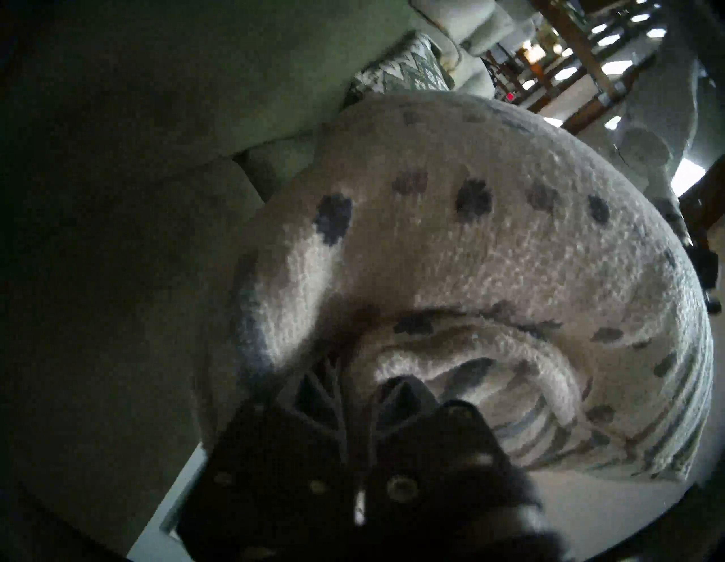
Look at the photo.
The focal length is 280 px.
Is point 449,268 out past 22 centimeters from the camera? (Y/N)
N
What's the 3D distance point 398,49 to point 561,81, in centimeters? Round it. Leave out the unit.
716
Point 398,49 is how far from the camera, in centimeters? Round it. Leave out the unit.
88
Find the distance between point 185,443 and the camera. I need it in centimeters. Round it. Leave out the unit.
43
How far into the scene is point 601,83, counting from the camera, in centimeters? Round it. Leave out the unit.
319
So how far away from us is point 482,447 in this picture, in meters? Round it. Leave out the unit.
0.06
